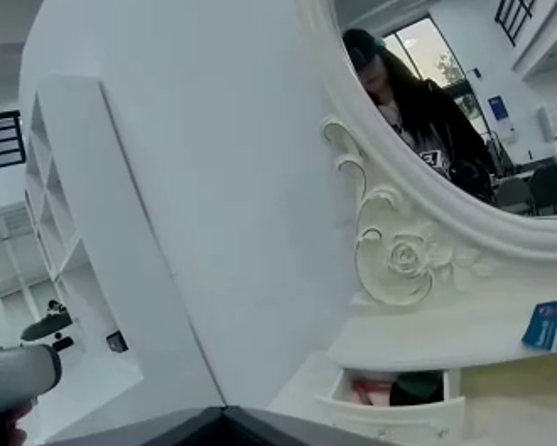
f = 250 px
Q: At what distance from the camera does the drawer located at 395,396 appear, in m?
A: Maybe 0.275 metres.
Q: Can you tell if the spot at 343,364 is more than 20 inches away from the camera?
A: no
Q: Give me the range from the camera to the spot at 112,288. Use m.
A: Around 0.659 metres.
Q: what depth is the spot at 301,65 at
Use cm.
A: Roughly 46.3 centimetres from the viewpoint.
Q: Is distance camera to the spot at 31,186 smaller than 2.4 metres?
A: yes
